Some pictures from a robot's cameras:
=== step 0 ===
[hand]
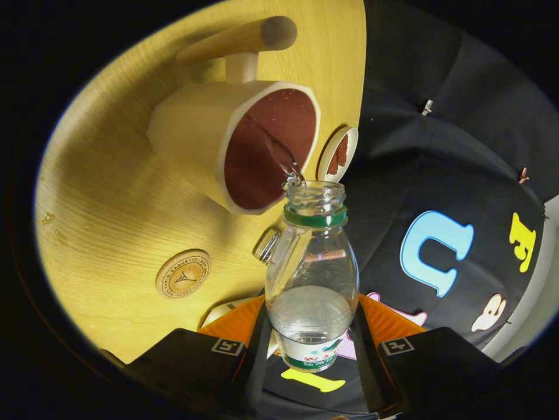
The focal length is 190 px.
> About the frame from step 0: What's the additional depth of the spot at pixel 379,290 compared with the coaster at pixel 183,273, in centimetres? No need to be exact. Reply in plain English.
The spot at pixel 379,290 sits 30 centimetres further back.
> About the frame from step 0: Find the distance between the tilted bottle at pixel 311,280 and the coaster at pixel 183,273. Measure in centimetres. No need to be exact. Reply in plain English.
I'd say 20 centimetres.
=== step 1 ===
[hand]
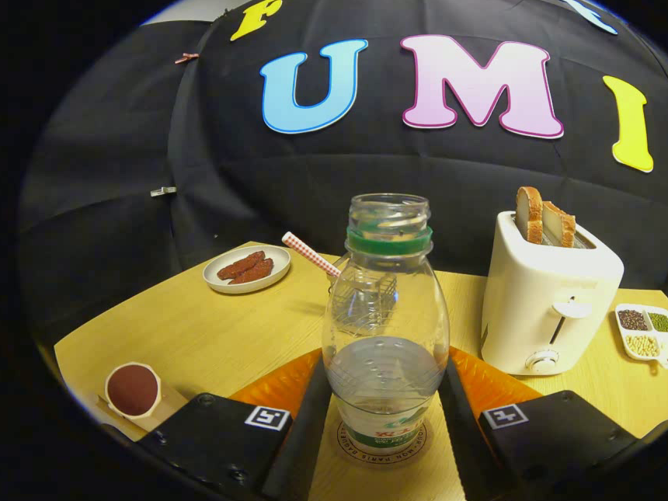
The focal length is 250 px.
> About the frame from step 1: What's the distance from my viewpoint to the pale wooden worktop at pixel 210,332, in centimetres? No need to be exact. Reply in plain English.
Roughly 34 centimetres from the viewpoint.
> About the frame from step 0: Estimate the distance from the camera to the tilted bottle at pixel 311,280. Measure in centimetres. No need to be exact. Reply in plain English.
Estimated at 9 centimetres.
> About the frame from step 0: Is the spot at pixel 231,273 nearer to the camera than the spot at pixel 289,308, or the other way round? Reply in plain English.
Looks like the spot at pixel 289,308.
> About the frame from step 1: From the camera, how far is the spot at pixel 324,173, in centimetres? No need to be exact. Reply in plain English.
Somewhere near 59 centimetres.
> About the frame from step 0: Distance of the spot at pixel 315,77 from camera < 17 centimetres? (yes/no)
no
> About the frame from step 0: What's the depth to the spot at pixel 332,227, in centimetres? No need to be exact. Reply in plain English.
Close to 9 centimetres.
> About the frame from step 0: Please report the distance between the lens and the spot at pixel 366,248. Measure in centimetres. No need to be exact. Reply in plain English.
The spot at pixel 366,248 sits about 57 centimetres away.
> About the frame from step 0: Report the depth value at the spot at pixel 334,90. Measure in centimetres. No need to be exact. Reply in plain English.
30 centimetres from the camera.
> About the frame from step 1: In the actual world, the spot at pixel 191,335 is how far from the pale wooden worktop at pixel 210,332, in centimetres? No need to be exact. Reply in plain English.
It comes to 4 centimetres.
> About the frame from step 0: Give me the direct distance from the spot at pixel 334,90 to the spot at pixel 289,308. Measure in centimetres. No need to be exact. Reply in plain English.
Somewhere around 40 centimetres.
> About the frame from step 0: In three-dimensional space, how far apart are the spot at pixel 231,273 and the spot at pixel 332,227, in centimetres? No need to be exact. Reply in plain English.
approx 30 centimetres
